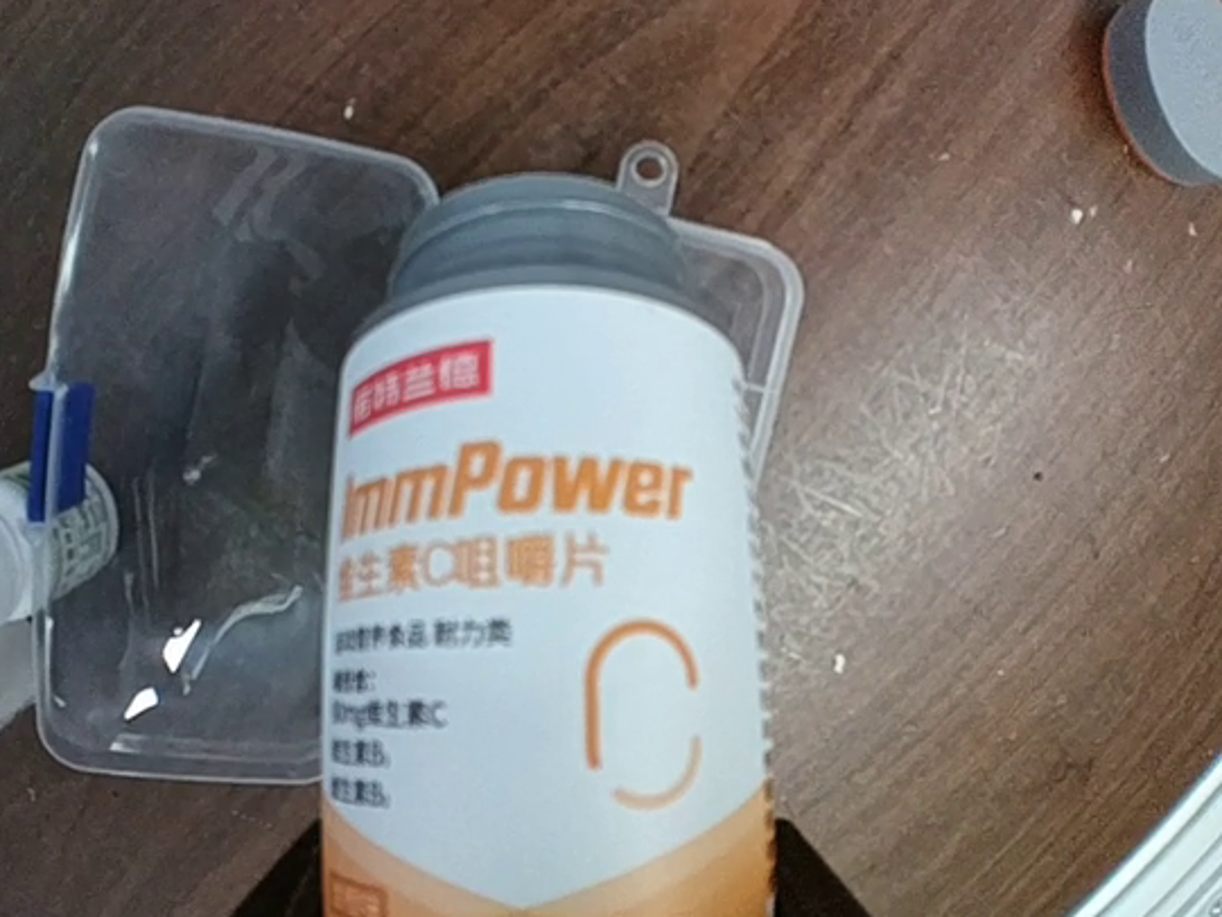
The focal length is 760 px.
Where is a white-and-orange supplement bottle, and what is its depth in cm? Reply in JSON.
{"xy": [550, 796], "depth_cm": 5.9}
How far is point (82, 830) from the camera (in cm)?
17.4
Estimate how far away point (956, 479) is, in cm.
15.6
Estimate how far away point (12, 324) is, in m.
0.15
